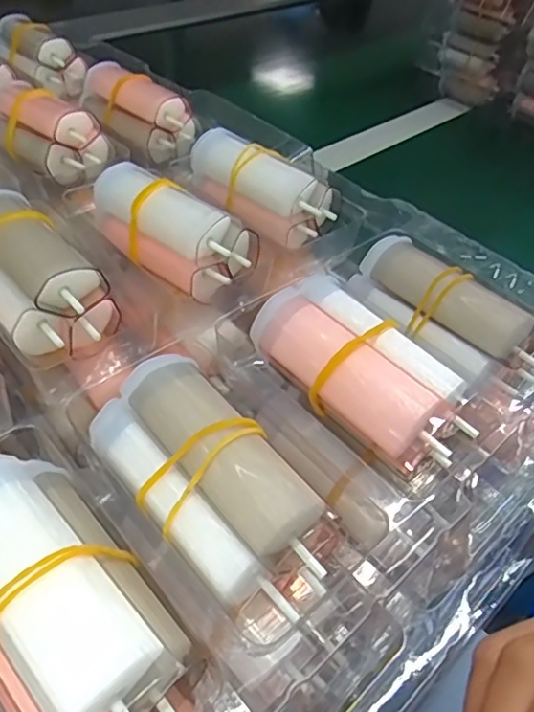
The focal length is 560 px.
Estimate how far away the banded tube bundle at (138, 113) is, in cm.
29.2
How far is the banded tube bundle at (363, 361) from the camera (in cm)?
17.0
